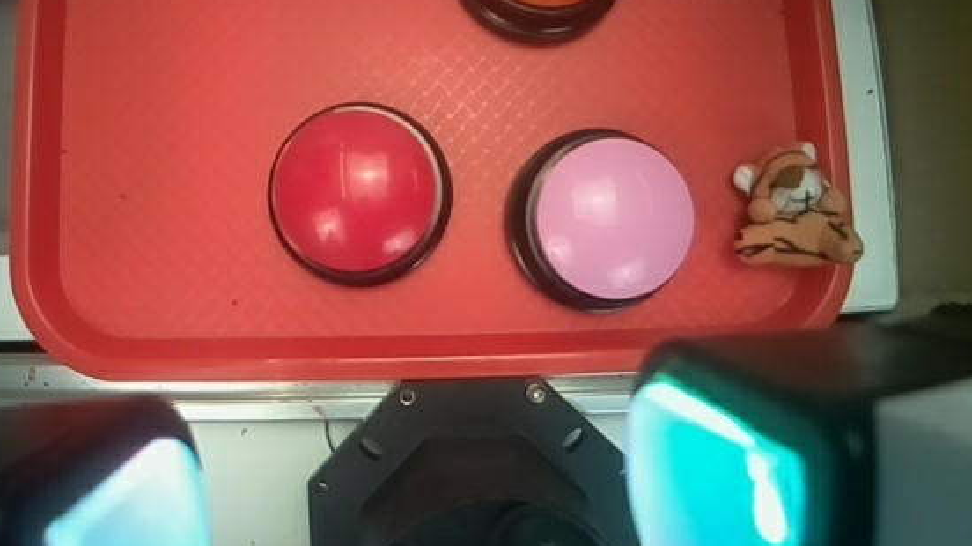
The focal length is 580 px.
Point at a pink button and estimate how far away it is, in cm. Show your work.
Location: (606, 219)
Edge pixels: (592, 307), (622, 134)
Apparent size = √((622 - 592)² + (307 - 134)²) = 176 px
Physical size ≈ 7.8 cm
Depth = focal length × physical size / apparent size = 580 × 7.8 / 176 = 25.7 cm
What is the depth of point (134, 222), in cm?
28.3
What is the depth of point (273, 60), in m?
0.289
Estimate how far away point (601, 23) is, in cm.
29.4
